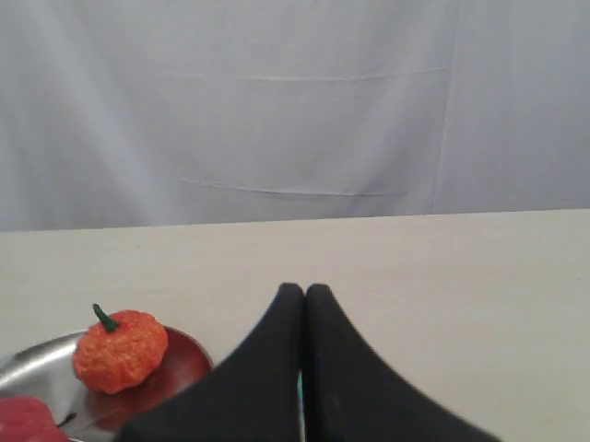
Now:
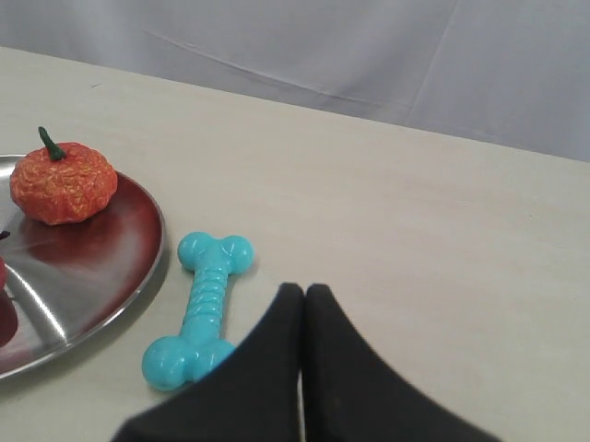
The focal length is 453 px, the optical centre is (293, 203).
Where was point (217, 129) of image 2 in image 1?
[251, 260]
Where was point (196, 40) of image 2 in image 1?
[223, 178]
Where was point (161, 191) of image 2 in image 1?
[208, 335]
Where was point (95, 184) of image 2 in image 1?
[147, 346]
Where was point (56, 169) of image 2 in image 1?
[111, 340]
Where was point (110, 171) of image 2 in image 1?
[159, 330]
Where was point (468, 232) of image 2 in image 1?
[518, 311]
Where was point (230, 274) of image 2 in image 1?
hidden
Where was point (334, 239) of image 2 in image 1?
[381, 349]
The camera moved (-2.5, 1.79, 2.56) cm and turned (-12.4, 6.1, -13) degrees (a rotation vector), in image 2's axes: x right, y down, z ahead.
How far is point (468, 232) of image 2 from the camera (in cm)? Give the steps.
Same point in image 1: (518, 311)
Lens distortion: small
Without the rotation = (518, 311) rotated by (12.4, -6.1, 13) degrees = (437, 248)
Shift in x = 437 − 468 = -31 px
Pixels from centre = 437 − 293 = 144 px
Depth = (focal length × move right − pixels from centre × move ahead) / shift = (453 × (-2.5) − 144 × 2.56) / (-31) = (-1132.5 − 368.64) / (-31) = -1501.14 / (-31) = 48.4 cm
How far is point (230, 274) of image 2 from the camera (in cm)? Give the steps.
Same point in image 1: hidden, so can't triangulate
Depth by eye ≈ 37.6 cm
